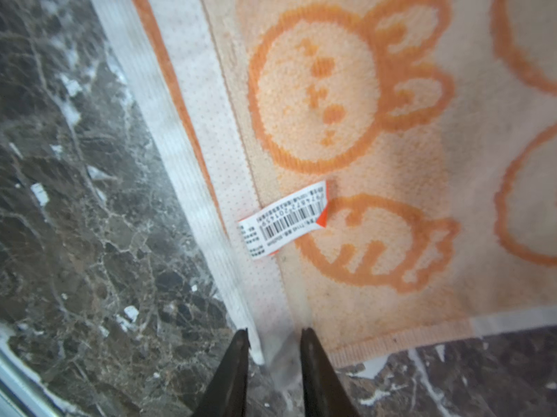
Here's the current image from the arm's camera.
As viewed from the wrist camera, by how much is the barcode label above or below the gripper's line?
up 42 mm

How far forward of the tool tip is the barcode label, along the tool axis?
19 mm

